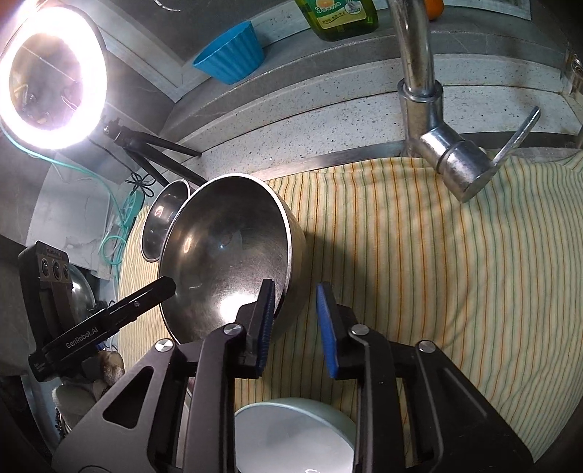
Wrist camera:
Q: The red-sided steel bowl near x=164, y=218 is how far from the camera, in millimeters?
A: 280 mm
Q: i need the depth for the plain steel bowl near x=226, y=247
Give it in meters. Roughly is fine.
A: 0.20 m
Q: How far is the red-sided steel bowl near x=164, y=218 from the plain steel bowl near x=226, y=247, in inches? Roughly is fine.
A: 6 in
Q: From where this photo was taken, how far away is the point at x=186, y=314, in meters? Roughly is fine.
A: 0.18 m
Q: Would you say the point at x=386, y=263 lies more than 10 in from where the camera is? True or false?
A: false
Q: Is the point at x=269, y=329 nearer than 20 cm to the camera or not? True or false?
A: true
